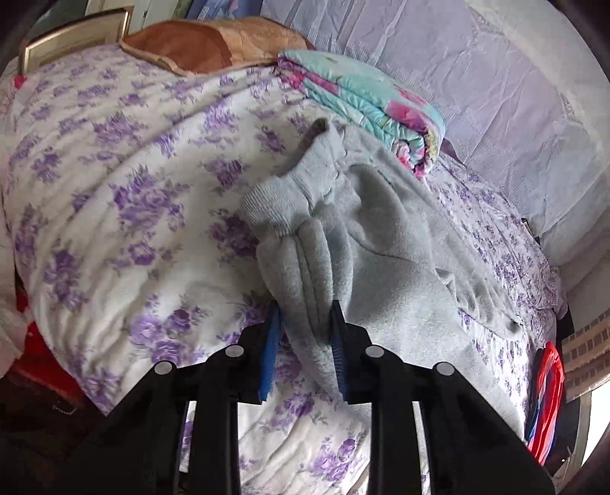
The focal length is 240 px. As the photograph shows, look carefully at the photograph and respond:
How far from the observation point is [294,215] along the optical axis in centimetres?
15.9

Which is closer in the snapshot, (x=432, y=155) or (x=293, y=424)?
(x=293, y=424)

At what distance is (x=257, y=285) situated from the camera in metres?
0.177

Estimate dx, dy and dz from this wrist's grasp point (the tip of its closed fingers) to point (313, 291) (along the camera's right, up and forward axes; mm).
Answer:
(6, 11, 3)

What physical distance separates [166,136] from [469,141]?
0.916m

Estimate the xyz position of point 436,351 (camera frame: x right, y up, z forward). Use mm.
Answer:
(133, -102, 193)

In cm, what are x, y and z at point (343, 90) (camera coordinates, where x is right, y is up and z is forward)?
(8.8, 35.4, 42.8)

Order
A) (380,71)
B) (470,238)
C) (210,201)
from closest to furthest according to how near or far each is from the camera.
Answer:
1. (210,201)
2. (470,238)
3. (380,71)

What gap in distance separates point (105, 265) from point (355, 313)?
0.191 meters

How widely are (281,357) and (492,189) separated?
89.1cm

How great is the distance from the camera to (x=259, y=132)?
291 millimetres

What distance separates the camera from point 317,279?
13.5cm

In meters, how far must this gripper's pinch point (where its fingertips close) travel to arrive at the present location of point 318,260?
0.031

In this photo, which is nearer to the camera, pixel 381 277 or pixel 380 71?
pixel 381 277

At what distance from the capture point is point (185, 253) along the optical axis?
0.160 m

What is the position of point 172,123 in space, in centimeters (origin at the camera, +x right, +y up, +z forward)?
(-16.7, 16.2, 23.3)

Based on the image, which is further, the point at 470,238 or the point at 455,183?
the point at 455,183

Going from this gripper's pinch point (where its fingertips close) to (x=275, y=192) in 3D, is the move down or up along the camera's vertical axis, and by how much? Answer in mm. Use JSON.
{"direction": "up", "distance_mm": 74}

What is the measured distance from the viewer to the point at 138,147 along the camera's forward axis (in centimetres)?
19.1

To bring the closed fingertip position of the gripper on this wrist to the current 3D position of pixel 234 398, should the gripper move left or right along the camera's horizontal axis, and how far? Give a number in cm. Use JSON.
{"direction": "left", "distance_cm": 2.2}

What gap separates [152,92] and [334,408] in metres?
0.458

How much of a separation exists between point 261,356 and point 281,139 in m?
0.300

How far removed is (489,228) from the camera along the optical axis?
23.23 inches

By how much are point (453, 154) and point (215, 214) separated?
0.881m

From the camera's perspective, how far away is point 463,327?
293 millimetres

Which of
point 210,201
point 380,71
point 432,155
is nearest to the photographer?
point 210,201

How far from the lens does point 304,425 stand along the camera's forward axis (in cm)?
13.2
